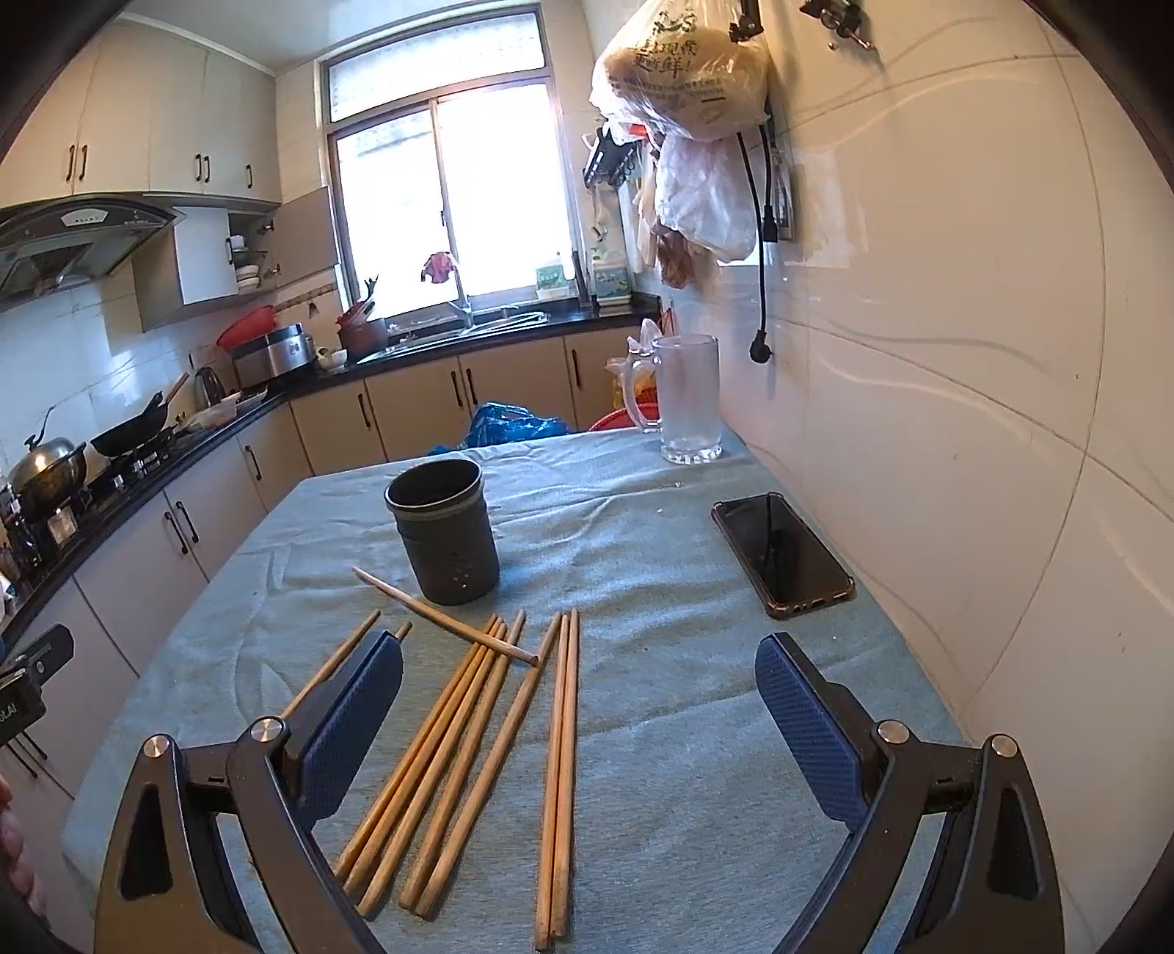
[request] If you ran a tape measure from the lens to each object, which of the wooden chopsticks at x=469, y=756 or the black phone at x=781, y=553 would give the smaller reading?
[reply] the wooden chopsticks
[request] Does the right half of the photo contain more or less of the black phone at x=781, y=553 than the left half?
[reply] more
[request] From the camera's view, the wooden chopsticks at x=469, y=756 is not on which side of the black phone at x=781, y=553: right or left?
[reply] right
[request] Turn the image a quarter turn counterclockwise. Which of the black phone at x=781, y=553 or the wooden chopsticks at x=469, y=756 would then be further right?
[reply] the wooden chopsticks
